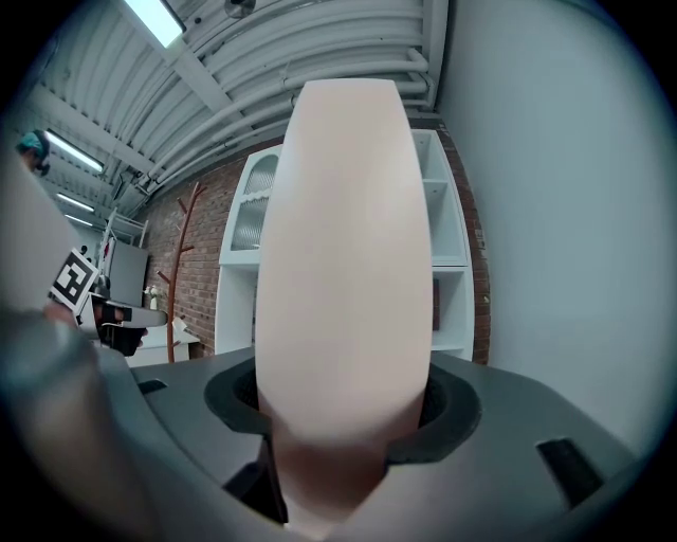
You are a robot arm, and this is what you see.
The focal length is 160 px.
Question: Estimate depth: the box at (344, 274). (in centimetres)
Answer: 6.3 cm.

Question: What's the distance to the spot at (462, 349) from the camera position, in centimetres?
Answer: Close to 39.8 cm.

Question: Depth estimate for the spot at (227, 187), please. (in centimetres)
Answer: About 118.2 cm from the camera.

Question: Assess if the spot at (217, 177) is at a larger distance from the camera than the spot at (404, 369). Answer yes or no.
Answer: Yes.

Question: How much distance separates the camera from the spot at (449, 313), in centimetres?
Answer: Depth: 51.8 cm.

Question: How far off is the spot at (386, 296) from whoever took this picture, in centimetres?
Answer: It's 6.1 cm away.

